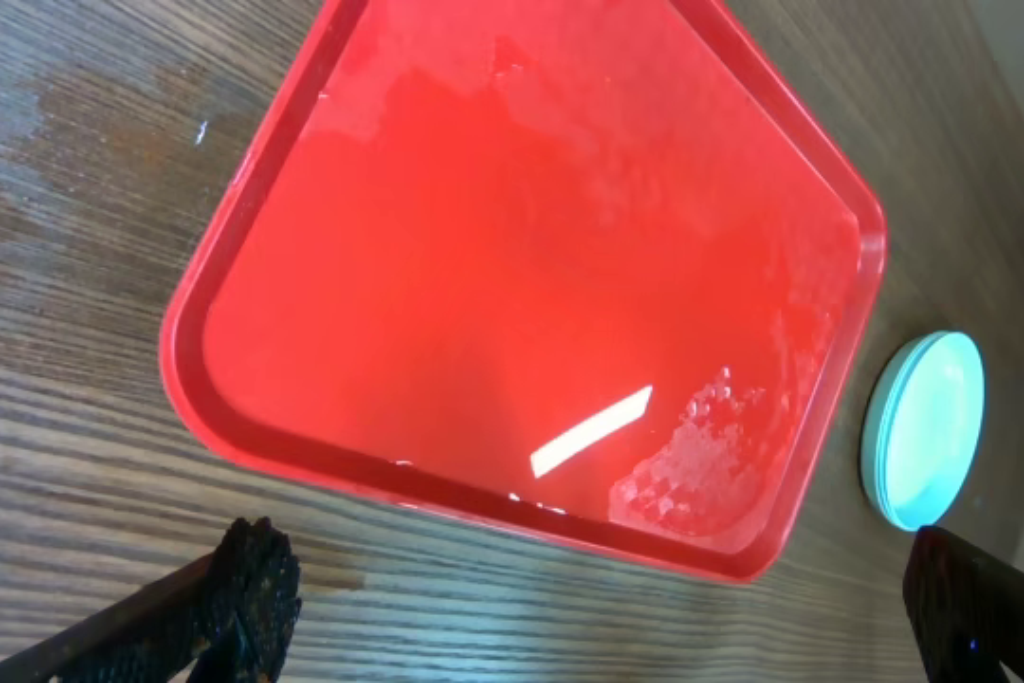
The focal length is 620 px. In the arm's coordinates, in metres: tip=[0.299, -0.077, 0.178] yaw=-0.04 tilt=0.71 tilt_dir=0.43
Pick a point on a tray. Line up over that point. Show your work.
Tray: pixel (516, 315)
Going straight down, the gripper lands at: (309, 365)
Error right in the picture ≈ 0.095 m
Error up in the picture ≈ 0.015 m
Picture right, in the arm's axes = (cos(yaw), sin(yaw)) = (cos(-0.04), sin(-0.04)) = (0.999, -0.040)
Picture up, in the arm's axes = (-sin(yaw), cos(yaw)) = (0.040, 0.999)
Move = error right * picture right + error up * picture up = 0.095 * (0.999, -0.040) + 0.015 * (0.040, 0.999) = (0.096, 0.011) m
New position = tip + move = (0.299, -0.077) + (0.096, 0.011) = (0.395, -0.066) m
Distance to move = sqrt(0.096^2 + 0.011^2) = 0.097 m
Lined up before the move (within 0.02 m)? 0.097 >= 0.02, so no
